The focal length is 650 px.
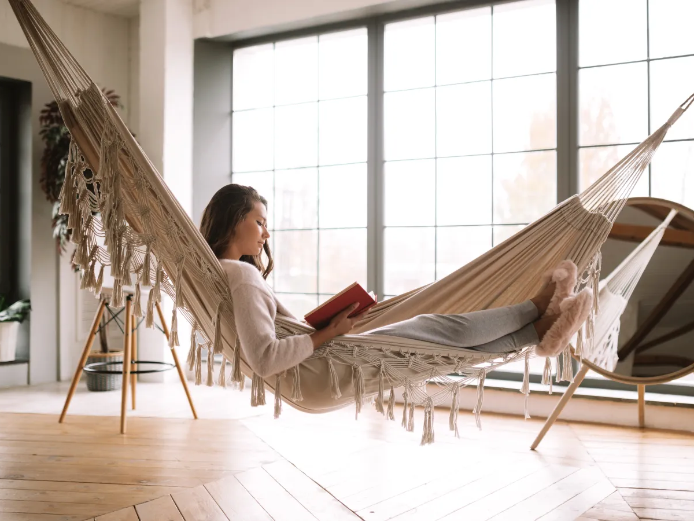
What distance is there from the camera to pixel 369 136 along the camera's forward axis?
3.65 meters

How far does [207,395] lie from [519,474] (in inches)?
76.8

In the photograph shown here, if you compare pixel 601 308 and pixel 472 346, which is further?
pixel 601 308

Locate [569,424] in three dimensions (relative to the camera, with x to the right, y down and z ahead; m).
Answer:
(1.01, 0.74, 2.91)

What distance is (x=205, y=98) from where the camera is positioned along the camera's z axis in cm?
414

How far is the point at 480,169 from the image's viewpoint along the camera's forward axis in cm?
336

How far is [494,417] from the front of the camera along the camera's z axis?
3.07 metres

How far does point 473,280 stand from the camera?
1900 mm

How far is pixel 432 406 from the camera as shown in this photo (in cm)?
176

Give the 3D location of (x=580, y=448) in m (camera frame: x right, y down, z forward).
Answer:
(0.92, 0.74, 2.50)

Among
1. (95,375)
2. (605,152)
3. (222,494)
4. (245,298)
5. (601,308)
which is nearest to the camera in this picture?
(245,298)

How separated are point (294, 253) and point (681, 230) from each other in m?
2.25

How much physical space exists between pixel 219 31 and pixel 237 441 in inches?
99.4

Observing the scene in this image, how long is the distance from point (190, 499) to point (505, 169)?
7.12 ft

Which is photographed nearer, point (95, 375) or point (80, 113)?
point (80, 113)

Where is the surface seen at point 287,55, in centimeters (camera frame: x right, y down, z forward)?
(-37, -126, 405)

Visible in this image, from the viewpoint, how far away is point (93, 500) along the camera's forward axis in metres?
2.02

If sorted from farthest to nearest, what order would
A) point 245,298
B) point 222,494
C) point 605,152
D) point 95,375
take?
point 95,375
point 605,152
point 222,494
point 245,298

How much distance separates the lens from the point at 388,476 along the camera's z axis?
2.21 meters

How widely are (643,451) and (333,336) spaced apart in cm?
154

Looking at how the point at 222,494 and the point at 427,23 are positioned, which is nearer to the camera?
the point at 222,494

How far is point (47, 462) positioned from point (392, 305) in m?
1.42

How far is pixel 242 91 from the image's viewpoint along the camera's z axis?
425 cm
